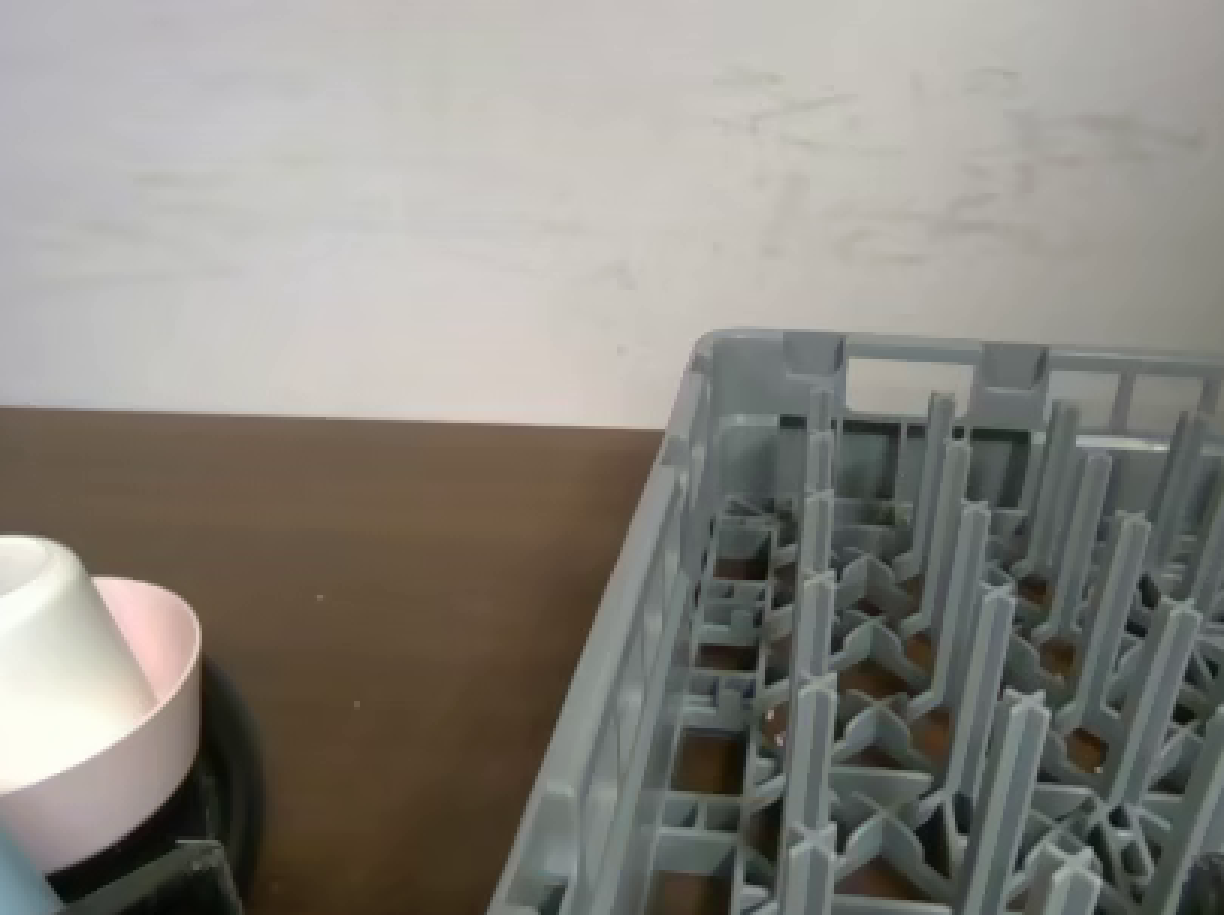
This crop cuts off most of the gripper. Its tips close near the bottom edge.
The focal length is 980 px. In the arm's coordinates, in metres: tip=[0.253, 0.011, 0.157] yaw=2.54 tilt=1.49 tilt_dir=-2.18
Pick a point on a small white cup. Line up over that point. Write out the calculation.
Small white cup: pixel (4, 674)
Spot straight below the gripper: below the picture
Error right in the picture ≈ -0.210 m
Error up in the picture ≈ 0.171 m
Picture right, in the arm's axes = (cos(yaw), sin(yaw)) = (cos(2.54), sin(2.54)) = (-0.824, 0.566)
Picture up, in the arm's axes = (-sin(yaw), cos(yaw)) = (-0.566, -0.824)
Move = error right * picture right + error up * picture up = -0.210 * (-0.824, 0.566) + 0.171 * (-0.566, -0.824) = (0.076, -0.260) m
Goal = tip + move = (0.253, 0.011) + (0.076, -0.260) = (0.329, -0.249) m
Distance to move = sqrt(0.076^2 + (-0.260)^2) = 0.271 m
Lined up already (within 0.02 m)? 0.271 >= 0.02, so no
